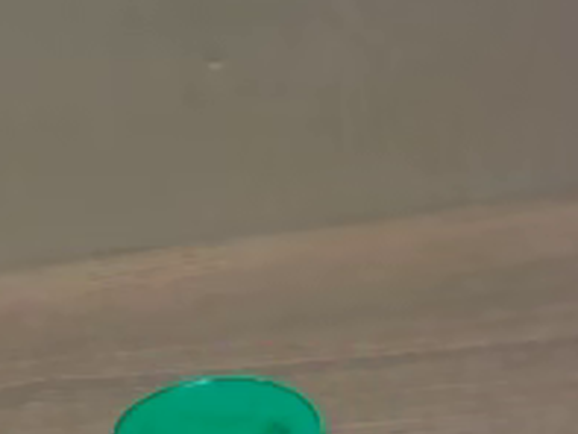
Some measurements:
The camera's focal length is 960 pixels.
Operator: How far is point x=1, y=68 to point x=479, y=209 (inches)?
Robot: Around 11.8 in, point to point.
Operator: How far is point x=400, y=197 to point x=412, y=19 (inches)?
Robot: Around 4.2 in, point to point.
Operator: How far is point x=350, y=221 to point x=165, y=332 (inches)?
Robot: Around 6.4 in, point to point.
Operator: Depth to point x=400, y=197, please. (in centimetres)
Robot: The camera is 62.5 cm from point x=400, y=197.
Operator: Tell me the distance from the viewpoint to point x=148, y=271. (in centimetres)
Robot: 58.7 cm, roughly.
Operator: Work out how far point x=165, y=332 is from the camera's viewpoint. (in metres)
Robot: Depth: 0.514 m.
